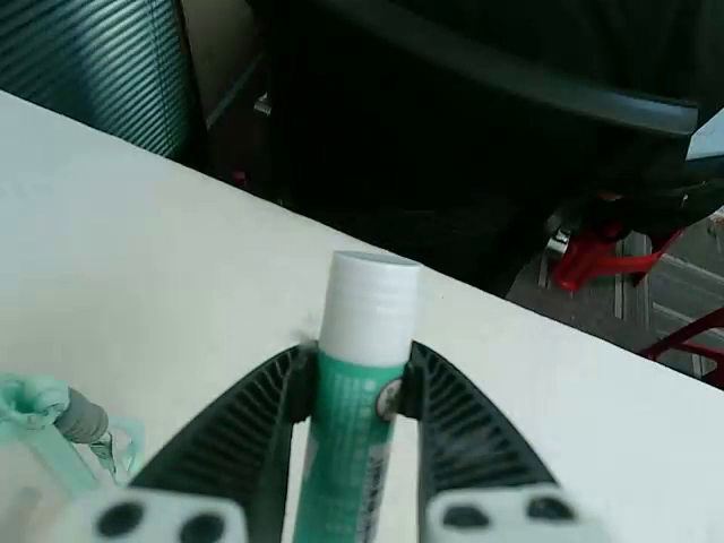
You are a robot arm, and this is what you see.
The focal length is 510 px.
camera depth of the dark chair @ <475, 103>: 49.6 cm
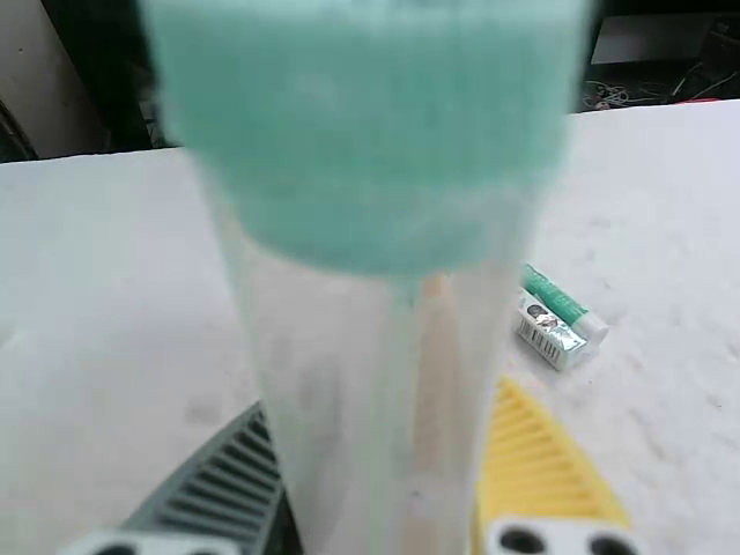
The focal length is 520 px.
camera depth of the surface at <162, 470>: 23.2 cm
